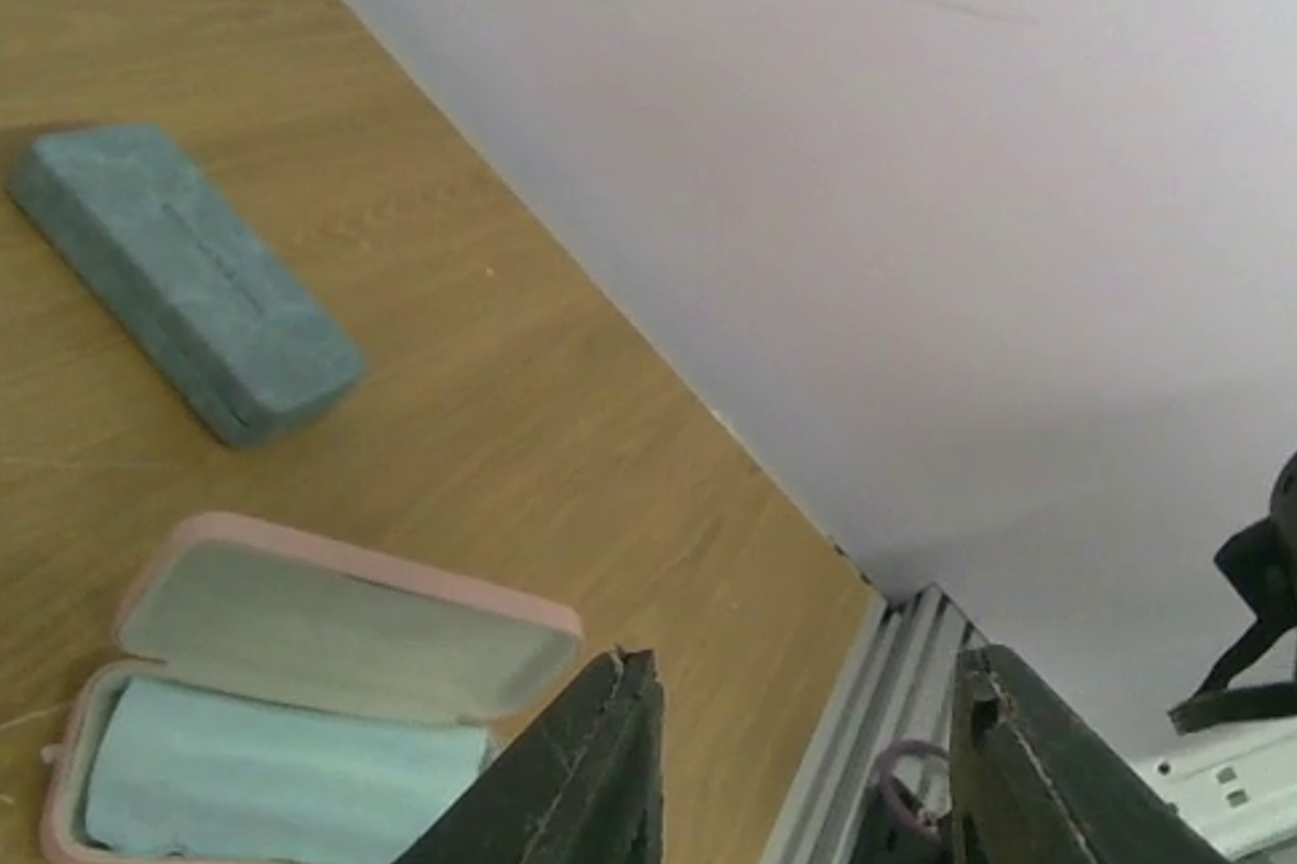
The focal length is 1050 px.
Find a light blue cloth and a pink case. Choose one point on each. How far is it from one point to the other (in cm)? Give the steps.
Light blue cloth: pixel (204, 774), depth ≈ 36.9 cm
Pink case: pixel (258, 608), depth ≈ 37.0 cm
Offset in the image plane ≈ 6.2 cm
Depth offset = 37.0 − 36.9 = 0.1 cm
Straight-line distance = √(offset in the image plane² + depth offset²) = √(6.2² + 0.1²) = 6.2 cm
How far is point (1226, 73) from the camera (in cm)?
64.9
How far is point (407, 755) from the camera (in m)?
0.421
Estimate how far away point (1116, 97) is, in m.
0.674
